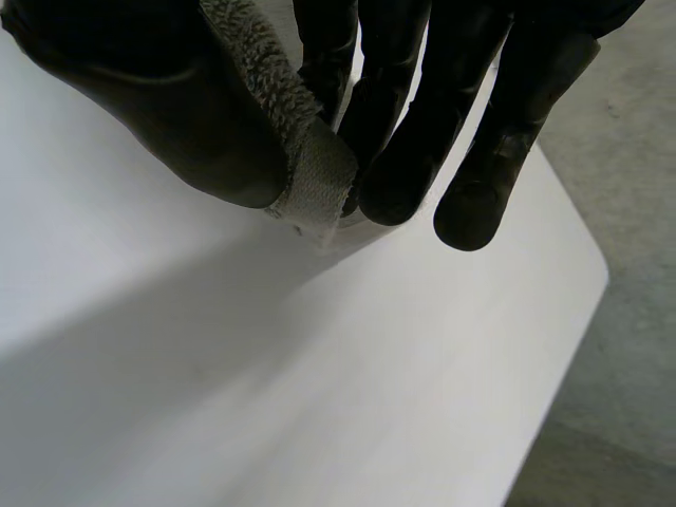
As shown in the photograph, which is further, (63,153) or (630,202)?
(630,202)

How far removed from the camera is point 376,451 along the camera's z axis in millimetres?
310

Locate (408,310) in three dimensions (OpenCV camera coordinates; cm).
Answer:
(6.6, 5.4, 37.3)

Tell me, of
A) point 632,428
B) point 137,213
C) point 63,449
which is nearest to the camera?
point 63,449

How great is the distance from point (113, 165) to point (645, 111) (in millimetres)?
675

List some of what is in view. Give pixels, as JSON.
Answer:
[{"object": "hem", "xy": [312, 180]}]

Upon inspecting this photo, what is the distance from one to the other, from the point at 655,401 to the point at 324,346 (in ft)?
2.412

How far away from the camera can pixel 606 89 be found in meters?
0.598

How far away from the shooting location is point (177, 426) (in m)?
0.237

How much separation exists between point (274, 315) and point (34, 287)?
0.462 feet

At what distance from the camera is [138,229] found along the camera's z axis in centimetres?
25.2

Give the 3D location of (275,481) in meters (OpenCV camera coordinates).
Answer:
(-0.037, 0.145, 0.260)

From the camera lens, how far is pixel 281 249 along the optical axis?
30.9 centimetres

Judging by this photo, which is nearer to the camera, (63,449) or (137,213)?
(63,449)

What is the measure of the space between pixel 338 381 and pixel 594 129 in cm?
57.8

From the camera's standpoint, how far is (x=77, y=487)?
0.202 metres

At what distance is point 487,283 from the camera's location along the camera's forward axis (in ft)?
1.508

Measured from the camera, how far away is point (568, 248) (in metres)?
0.616
